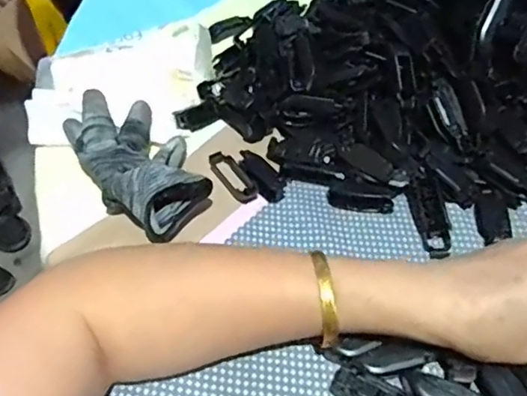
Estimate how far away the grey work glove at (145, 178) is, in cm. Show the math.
Opposite edges: (83, 94), (192, 219)
Physical size ≈ 12.6 cm
Apparent size = √((192 - 83)² + (219 - 94)²) = 166 px
Focal length ≈ 560 px
Depth = focal length · physical size / apparent size = 560 · 12.6 / 166 = 42.5 cm
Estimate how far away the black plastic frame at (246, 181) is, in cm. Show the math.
Opposite edges: (213, 153), (253, 200)
Physical size ≈ 4.8 cm
Apparent size = √((253 - 213)² + (200 - 153)²) = 62 px
Depth = focal length · physical size / apparent size = 560 · 4.8 / 62 = 43.4 cm
